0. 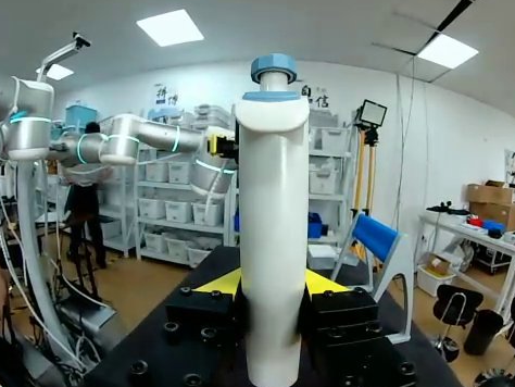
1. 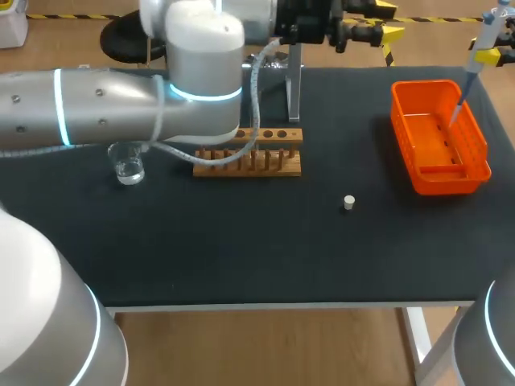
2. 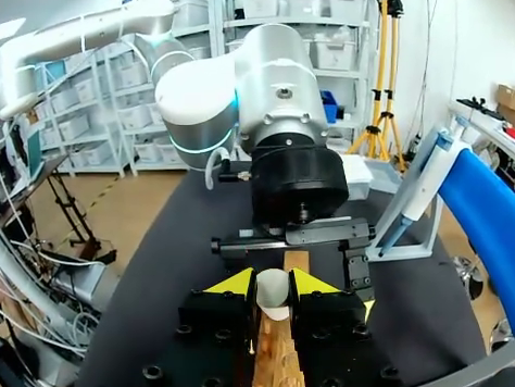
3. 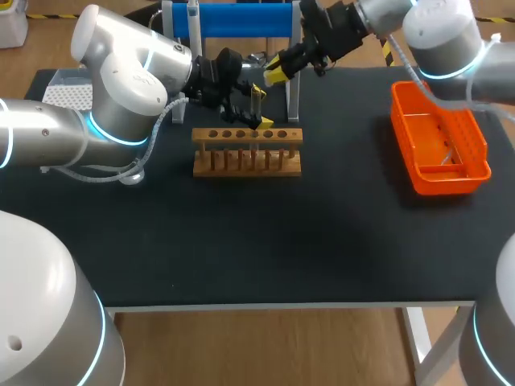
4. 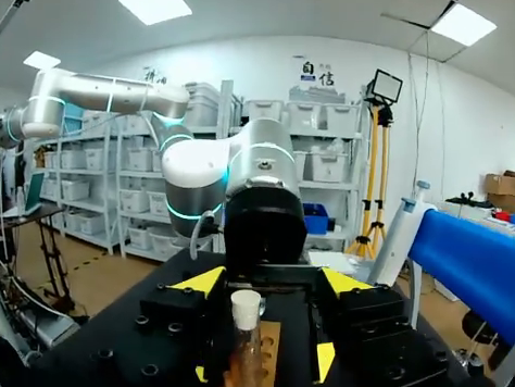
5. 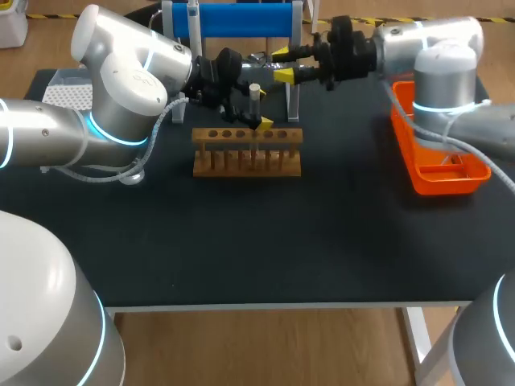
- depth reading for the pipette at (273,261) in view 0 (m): 0.09
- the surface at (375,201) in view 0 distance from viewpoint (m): 2.58
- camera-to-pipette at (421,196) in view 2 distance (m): 0.23
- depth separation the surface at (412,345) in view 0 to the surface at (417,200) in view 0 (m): 2.15
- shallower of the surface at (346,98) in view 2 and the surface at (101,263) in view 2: surface at (101,263) in view 2
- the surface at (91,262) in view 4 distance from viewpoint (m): 1.92
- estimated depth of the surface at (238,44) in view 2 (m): 1.39
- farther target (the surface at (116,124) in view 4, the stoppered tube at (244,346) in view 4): surface at (116,124) in view 4
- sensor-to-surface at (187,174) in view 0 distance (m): 2.37
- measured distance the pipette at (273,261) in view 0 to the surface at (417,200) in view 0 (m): 3.20
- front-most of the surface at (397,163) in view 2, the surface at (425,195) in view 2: surface at (425,195) in view 2
